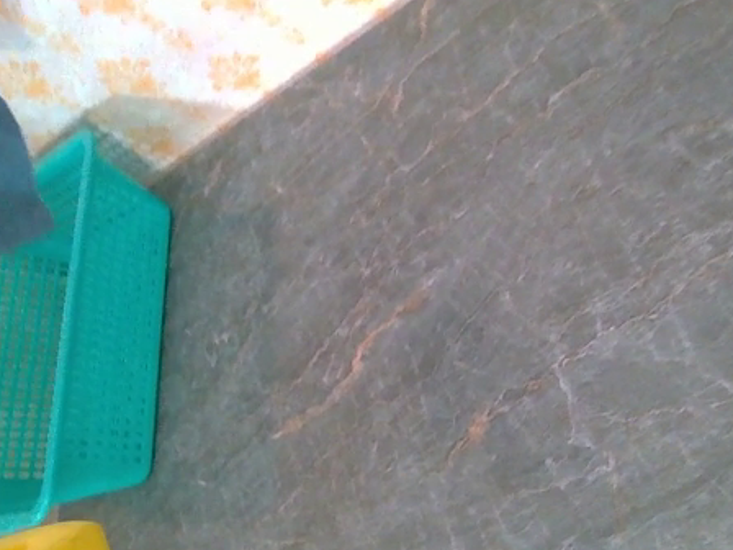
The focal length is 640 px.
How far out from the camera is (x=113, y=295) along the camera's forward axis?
59.4 centimetres

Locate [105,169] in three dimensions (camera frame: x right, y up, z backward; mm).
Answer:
(-237, 95, -613)

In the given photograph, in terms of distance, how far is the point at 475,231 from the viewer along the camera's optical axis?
413mm

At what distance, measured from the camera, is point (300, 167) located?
1.835 feet

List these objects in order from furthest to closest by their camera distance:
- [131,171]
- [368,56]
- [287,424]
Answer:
1. [131,171]
2. [368,56]
3. [287,424]

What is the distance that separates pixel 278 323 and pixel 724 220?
339mm

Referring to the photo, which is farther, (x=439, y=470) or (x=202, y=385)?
(x=202, y=385)

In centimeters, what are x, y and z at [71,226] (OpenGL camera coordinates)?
(-33.0, 5.3, -75.3)

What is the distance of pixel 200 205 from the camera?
25.88 inches

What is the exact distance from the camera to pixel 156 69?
593 millimetres

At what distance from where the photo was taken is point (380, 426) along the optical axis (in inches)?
16.78

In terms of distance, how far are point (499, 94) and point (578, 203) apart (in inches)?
4.19

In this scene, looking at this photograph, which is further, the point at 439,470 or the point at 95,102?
the point at 95,102

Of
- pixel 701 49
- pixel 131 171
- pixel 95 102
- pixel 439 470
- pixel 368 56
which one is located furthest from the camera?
pixel 131 171

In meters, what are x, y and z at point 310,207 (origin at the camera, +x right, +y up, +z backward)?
(-0.045, 0.055, -0.537)

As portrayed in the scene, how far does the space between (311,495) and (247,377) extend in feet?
0.408

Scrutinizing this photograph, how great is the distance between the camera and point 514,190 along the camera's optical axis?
15.77 inches

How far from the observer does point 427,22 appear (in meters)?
0.496

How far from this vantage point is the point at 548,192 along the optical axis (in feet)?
1.255

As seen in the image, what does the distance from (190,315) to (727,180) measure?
1.551 feet

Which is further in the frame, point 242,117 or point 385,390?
point 242,117

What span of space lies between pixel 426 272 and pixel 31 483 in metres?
0.533

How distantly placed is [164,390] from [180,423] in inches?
1.85
